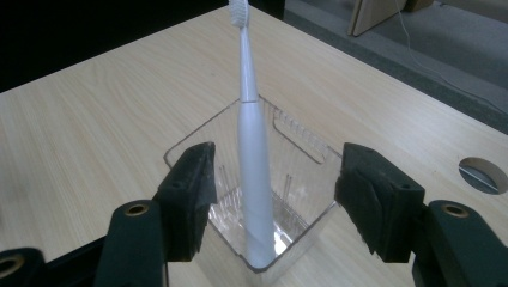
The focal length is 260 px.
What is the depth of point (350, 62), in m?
0.43
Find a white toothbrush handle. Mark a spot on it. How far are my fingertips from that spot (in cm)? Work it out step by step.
Where the fingertips would meet: at (274, 158), depth ≈ 11.2 cm
White toothbrush handle: at (253, 146), depth ≈ 20.0 cm
Forward = object depth - fingertip depth = 20.0 - 11.2 = 8.8 cm
Right of the fingertips ≈ -0.9 cm
Down from the fingertips ≈ -0.4 cm
Straight-line distance = sqrt(forward^2 + right^2 + down^2) = sqrt(8.8^2 + (-0.9)^2 + (-0.4)^2) = 8.9 cm
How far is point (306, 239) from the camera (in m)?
0.17
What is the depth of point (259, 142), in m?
0.20
